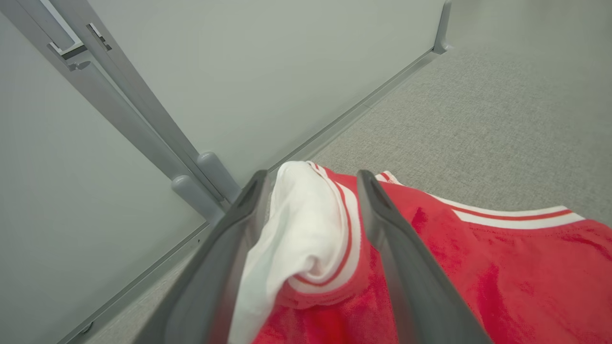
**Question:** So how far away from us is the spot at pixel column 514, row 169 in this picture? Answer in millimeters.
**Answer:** The spot at pixel column 514, row 169 has a depth from the camera of 226mm.

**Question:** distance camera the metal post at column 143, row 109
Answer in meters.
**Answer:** In this image, the depth of the metal post at column 143, row 109 is roughly 0.354m.

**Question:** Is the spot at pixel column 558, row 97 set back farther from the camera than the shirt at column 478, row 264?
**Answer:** yes

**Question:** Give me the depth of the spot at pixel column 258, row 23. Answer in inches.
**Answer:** The camera sees the spot at pixel column 258, row 23 at a depth of 15.6in.

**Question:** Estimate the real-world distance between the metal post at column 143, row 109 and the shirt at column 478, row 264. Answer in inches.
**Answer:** The distance of the metal post at column 143, row 109 from the shirt at column 478, row 264 is about 17.8in.

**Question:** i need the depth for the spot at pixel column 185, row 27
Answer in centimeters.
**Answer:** From the viewpoint of this photo, the spot at pixel column 185, row 27 is 33.3cm away.

